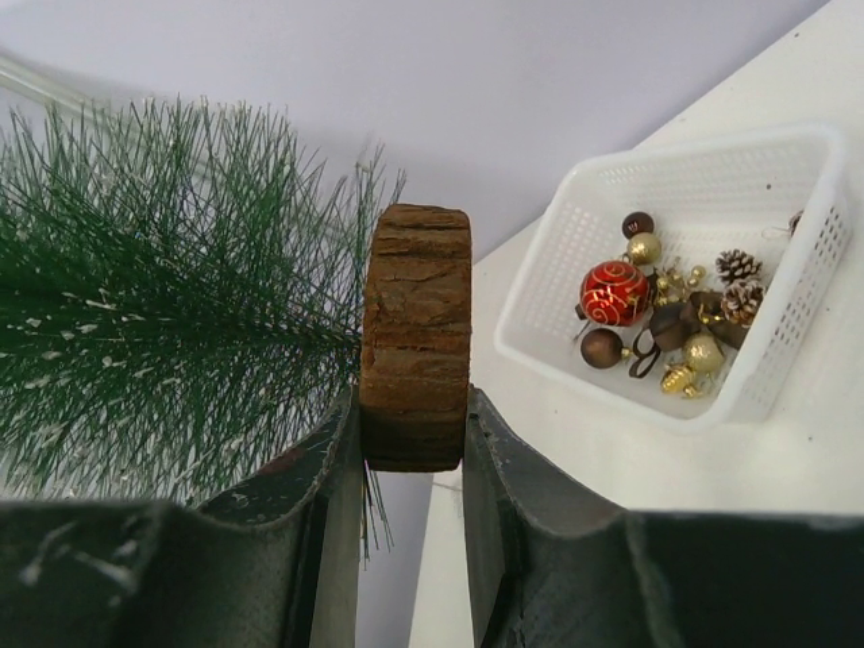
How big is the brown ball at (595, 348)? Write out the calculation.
Real size ≈ 4.6 cm
Edges: (581, 348), (623, 348)
Apparent size = 623 − 581 = 42 px
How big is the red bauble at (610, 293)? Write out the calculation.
Real size ≈ 7.3 cm
Edges: (581, 293), (650, 293)
Apparent size = 650 − 581 = 69 px
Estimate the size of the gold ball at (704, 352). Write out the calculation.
Real size ≈ 3.5 cm
Edges: (704, 334), (704, 371)
Apparent size = 371 − 334 = 37 px
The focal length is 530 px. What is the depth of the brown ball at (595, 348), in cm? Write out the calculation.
Distance from the camera = focal length × real size / apparent size = 530 × 4.6 / 42 = 58.0 cm
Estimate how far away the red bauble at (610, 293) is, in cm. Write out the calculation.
Distance from the camera = focal length × real size / apparent size = 530 × 7.3 / 69 = 56.1 cm
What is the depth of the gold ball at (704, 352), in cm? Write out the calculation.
Distance from the camera = focal length × real size / apparent size = 530 × 3.5 / 37 = 50.1 cm
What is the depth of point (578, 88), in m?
0.70
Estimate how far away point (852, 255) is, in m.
0.44
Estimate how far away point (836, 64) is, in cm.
52.6
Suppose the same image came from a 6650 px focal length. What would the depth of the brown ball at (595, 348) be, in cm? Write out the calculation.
Distance from the camera = focal length × real size / apparent size = 6650 × 4.6 / 42 = 728.3 cm
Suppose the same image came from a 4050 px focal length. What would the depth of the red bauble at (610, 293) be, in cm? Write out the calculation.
Distance from the camera = focal length × real size / apparent size = 4050 × 7.3 / 69 = 428.5 cm
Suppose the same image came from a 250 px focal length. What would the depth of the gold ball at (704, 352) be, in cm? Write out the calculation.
Distance from the camera = focal length × real size / apparent size = 250 × 3.5 / 37 = 23.6 cm
